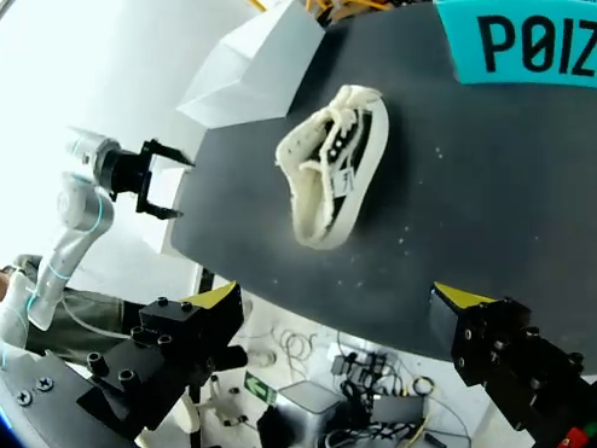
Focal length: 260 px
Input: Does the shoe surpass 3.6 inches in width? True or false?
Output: true
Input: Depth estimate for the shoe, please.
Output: 12.2 inches
